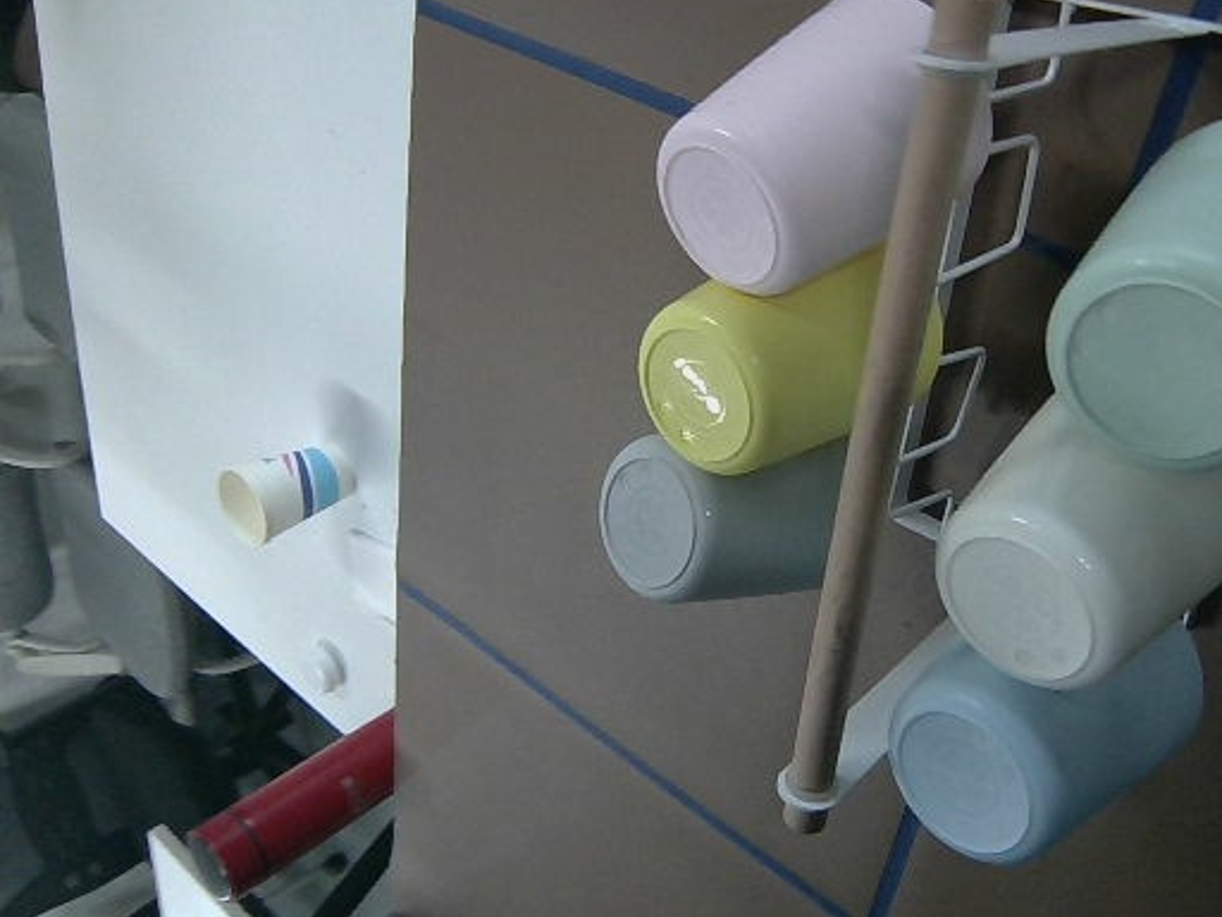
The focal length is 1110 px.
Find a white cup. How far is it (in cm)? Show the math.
Position in the image: (1079, 550)
Edge pixels: (1005, 450), (1189, 605)
Span in the image = √((1189 - 1005)² + (605 - 450)²) = 241 px
Real span ≈ 6.3 cm
Distance from the camera = focal length · real span / span in the image = 1110 · 6.3 / 241 = 29.0 cm
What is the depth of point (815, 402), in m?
0.340
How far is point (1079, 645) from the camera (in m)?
0.286
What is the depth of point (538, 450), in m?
0.651
